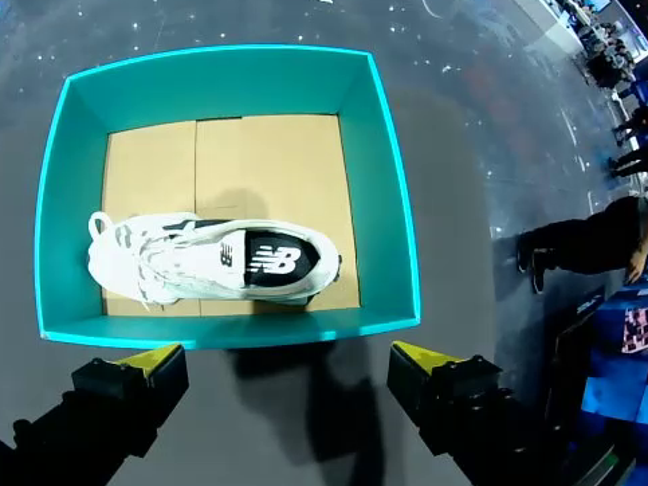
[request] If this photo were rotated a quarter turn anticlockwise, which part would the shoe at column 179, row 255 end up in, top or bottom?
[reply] Bottom.
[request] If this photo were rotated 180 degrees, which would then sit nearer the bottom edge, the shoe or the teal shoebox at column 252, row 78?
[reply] The teal shoebox.
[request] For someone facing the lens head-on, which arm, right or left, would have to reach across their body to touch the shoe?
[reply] Left.
